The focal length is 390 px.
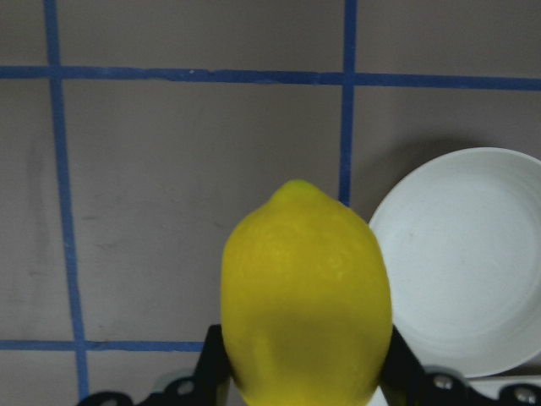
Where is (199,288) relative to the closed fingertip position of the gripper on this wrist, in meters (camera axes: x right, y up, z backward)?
(-0.077, -0.019, -0.190)

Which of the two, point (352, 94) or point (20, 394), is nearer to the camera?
point (352, 94)

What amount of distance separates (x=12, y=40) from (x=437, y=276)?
403 millimetres

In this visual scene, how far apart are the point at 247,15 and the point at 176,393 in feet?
0.93

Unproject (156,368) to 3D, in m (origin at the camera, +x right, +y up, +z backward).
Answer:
(-0.107, -0.153, -0.365)

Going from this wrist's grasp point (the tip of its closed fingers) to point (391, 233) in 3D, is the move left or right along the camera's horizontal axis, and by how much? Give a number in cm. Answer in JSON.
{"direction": "right", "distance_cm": 9.1}

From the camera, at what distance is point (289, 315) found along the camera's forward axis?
12.3 cm

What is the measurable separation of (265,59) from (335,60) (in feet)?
0.18

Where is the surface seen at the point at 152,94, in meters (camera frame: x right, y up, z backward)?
(-0.097, 0.088, -0.318)

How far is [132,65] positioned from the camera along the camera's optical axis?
0.31m

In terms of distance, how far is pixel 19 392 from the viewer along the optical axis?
367mm

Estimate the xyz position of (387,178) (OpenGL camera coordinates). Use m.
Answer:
(0.098, 0.021, -0.334)

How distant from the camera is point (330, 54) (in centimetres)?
31.4

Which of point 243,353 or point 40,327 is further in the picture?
point 40,327

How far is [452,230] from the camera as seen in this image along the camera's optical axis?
34.1cm

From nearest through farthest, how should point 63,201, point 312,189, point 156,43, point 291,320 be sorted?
point 291,320, point 312,189, point 156,43, point 63,201

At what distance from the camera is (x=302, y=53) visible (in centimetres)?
31.4

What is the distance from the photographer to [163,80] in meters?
0.32

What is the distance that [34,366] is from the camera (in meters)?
0.36

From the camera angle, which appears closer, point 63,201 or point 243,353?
point 243,353

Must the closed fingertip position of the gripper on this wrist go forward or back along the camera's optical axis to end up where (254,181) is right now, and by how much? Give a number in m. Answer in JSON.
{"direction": "forward", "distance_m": 0.173}

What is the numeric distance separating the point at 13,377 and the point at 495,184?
18.38 inches

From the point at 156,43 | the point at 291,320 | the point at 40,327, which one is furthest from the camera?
the point at 40,327

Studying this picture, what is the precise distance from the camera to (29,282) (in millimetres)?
347

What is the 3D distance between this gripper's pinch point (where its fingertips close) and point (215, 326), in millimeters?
36

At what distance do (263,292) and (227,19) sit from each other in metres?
0.25

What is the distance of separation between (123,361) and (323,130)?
0.905 feet
